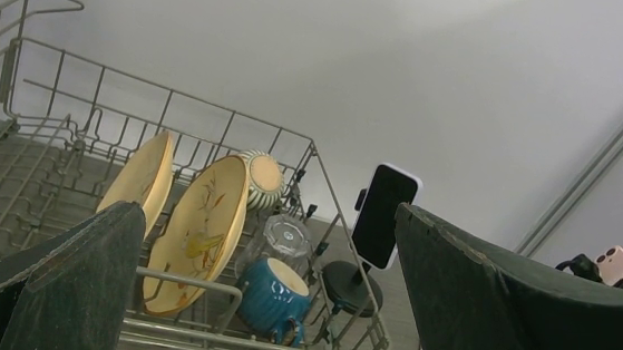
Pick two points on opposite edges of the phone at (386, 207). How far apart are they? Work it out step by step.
Physical size ≈ 14.9 cm
Opposite edges: (366, 261), (402, 169)
Apparent size = √((402 − 366)² + (261 − 169)²) = 99 px
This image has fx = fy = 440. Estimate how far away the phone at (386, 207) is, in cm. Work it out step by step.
Depth = focal length × physical size ÷ apparent size = 440 × 14.9 ÷ 99 = 66.2 cm
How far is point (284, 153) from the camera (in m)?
0.84
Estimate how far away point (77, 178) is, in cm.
65.9
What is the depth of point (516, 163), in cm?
93.0
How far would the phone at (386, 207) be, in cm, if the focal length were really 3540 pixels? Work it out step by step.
Depth = focal length × physical size ÷ apparent size = 3540 × 14.9 ÷ 99 = 532.8 cm
